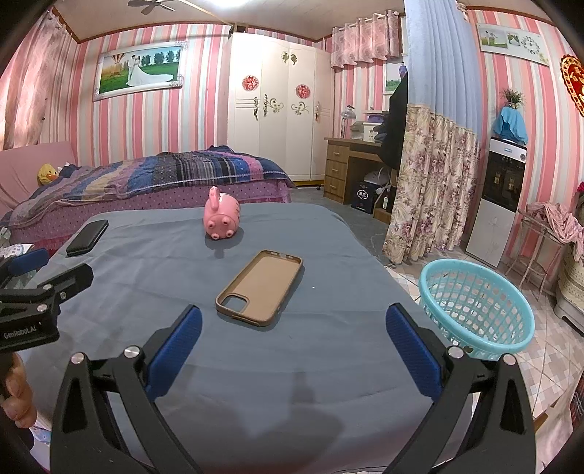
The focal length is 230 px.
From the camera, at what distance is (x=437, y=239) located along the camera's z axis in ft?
4.552

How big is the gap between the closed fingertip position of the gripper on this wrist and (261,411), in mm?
117

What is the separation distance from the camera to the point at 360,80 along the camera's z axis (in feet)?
7.992

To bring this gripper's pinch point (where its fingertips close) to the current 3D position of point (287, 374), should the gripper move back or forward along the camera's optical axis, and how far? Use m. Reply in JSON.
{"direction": "forward", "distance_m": 0.060}

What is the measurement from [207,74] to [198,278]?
337.8cm

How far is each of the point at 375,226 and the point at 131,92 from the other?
3499mm

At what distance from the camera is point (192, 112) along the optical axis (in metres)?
2.581

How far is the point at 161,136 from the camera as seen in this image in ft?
8.204

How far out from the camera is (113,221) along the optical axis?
1.565ft

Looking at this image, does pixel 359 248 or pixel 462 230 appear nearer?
pixel 359 248

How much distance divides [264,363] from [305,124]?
319.9cm

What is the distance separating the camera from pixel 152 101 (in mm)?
2205

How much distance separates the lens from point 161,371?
0.212 ft

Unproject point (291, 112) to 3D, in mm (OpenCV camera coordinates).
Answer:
(-18, -1718, 2702)

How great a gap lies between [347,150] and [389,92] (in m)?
1.023

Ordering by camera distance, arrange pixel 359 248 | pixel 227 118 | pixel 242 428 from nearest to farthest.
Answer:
pixel 242 428
pixel 359 248
pixel 227 118

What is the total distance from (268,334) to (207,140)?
3.290m

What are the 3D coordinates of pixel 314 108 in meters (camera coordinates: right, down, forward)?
(0.310, -1.877, 2.826)

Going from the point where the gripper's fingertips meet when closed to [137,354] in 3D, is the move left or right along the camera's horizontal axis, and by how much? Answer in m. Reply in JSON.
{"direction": "left", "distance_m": 0.059}

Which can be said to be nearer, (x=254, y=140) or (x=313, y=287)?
(x=313, y=287)

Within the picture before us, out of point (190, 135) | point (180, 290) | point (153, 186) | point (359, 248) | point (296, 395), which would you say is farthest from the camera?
point (190, 135)

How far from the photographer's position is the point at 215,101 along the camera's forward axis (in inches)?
105.02

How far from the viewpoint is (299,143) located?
116.25 inches

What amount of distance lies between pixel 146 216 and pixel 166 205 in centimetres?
72.7

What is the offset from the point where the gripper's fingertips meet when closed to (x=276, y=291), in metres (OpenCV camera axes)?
(-0.023, 0.034, 0.170)

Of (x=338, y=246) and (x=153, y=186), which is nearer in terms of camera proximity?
(x=338, y=246)

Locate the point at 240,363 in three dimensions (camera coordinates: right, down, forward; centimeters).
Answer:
(-5.2, 12.4, 19.6)
